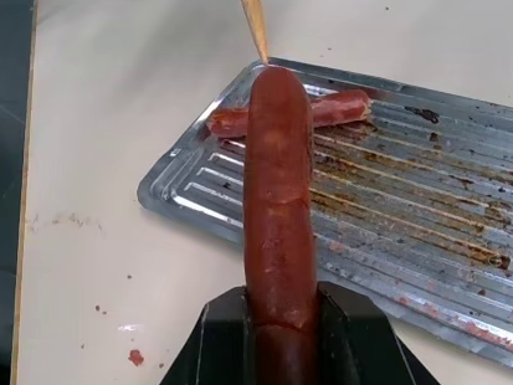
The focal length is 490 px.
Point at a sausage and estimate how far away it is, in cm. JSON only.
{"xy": [280, 237], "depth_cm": 9.0}
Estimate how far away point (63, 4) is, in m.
0.401
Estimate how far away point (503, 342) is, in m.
0.210
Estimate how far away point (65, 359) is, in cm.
24.2
